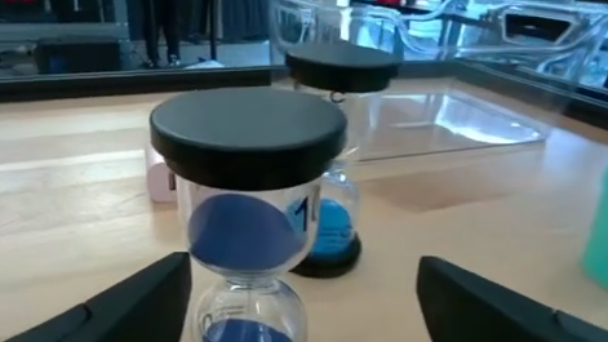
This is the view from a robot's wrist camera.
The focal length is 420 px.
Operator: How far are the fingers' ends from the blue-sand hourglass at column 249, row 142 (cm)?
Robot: roughly 4.1 cm
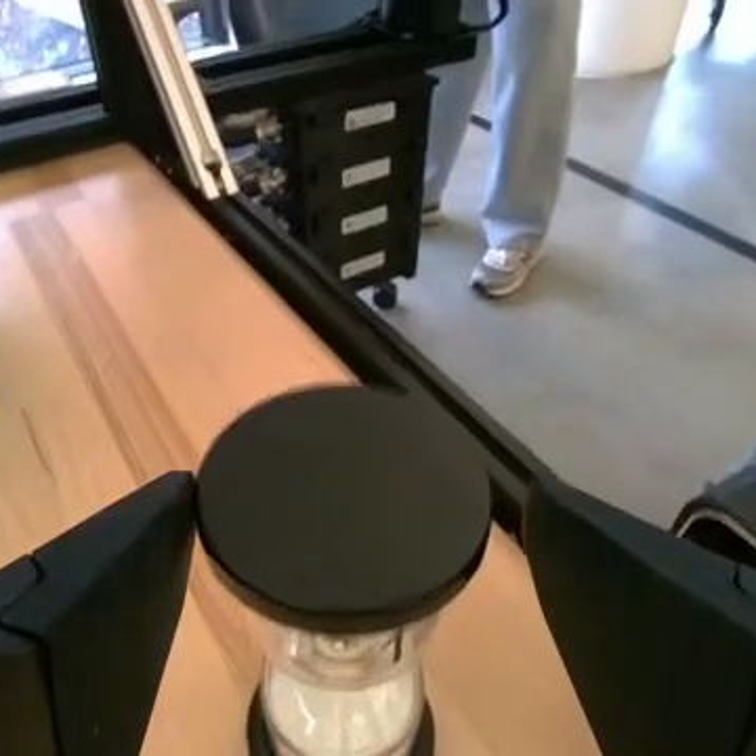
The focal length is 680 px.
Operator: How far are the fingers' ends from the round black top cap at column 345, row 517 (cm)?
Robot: roughly 1.3 cm
